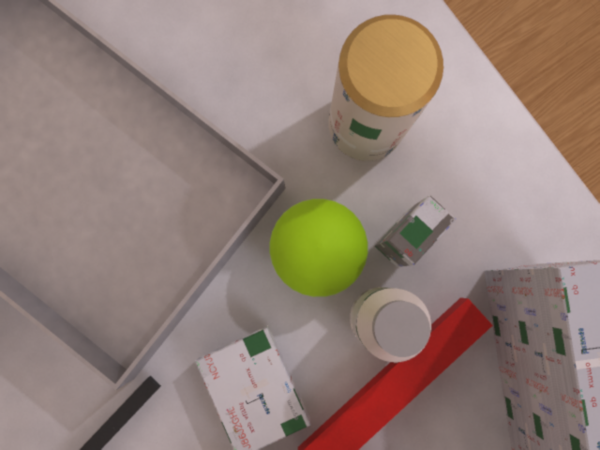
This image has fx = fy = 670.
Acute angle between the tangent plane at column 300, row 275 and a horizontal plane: 43°
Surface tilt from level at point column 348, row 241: 35°
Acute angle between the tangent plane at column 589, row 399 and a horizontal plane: 0°
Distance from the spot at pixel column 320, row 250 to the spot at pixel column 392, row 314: 2.4 inches
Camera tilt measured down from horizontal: 85°
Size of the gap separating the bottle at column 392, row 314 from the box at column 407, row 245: 0.6 inches
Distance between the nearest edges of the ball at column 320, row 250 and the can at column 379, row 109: 1.4 inches
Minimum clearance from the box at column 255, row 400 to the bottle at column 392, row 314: 2.0 inches
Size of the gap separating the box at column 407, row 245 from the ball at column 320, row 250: 0.3 inches
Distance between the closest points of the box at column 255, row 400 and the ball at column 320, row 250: 1.2 inches
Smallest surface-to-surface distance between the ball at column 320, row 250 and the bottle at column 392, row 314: 0.4 inches
